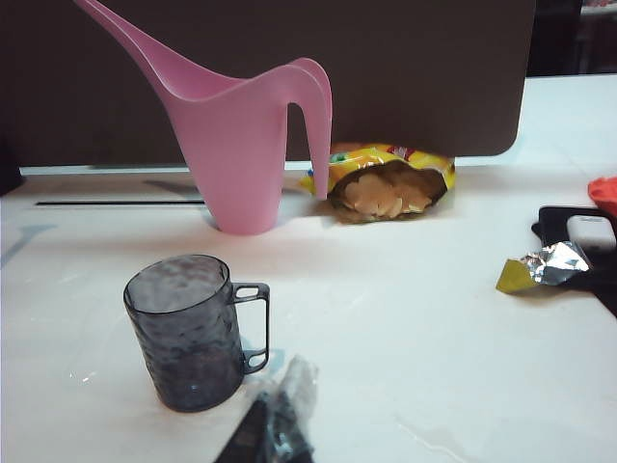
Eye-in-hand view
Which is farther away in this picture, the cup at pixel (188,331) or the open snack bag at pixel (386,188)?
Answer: It's the open snack bag.
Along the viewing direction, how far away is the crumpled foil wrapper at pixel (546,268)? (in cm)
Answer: I'd say 42.5 cm.
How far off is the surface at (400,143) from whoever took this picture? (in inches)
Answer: I'd estimate 28.5 in.
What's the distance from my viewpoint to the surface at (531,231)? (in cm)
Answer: The surface at (531,231) sits about 54.4 cm away.
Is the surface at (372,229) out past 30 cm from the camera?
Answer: yep
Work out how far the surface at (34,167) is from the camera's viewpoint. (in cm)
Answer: It's about 87.0 cm away.
